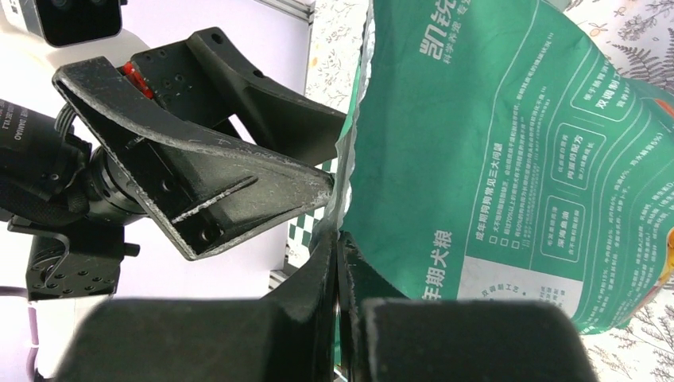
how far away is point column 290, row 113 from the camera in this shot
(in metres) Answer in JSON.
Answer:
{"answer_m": 0.195}
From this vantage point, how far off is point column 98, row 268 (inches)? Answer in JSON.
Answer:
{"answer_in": 10.4}
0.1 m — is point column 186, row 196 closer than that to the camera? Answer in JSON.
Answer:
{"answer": false}
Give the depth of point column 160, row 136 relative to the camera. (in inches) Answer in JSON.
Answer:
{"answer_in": 5.6}
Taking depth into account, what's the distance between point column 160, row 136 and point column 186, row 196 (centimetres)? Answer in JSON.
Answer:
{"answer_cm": 4.0}
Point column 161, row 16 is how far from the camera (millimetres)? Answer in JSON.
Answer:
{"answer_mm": 768}
